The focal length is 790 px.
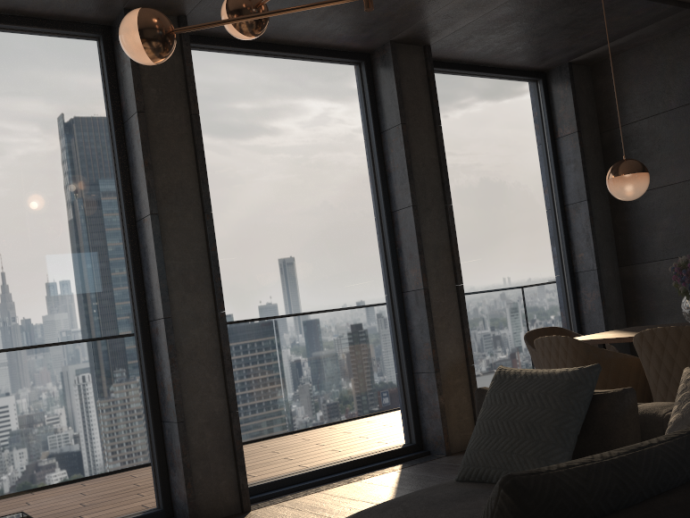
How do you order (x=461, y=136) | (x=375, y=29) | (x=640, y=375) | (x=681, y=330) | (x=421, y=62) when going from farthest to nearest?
1. (x=461, y=136)
2. (x=421, y=62)
3. (x=375, y=29)
4. (x=640, y=375)
5. (x=681, y=330)

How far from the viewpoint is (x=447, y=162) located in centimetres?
629

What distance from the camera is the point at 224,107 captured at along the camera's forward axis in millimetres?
5300

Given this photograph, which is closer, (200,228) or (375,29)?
(200,228)

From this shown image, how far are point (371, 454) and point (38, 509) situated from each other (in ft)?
7.24

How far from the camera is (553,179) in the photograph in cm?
692

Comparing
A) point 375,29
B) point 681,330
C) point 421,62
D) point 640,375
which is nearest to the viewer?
point 681,330

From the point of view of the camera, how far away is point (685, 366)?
331 centimetres

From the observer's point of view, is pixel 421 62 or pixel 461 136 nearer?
pixel 421 62

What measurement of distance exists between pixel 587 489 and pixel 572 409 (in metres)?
1.52

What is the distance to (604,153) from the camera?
6.92m

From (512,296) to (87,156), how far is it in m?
3.49

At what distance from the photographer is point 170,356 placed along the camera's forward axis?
14.9 ft

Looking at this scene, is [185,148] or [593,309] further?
[593,309]

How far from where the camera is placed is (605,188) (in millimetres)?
6899

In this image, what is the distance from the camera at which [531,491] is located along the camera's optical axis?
3.74ft

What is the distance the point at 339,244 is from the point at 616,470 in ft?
14.5

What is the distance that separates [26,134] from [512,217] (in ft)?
12.5

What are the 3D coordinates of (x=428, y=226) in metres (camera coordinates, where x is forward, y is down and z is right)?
(5.74, -0.24, 0.61)

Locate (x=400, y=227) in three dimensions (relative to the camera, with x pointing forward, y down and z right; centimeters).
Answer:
(579, -23, 41)

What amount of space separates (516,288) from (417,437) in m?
1.61

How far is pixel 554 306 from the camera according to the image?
6.73 m

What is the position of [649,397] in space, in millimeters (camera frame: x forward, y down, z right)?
(3824, 691, 1518)
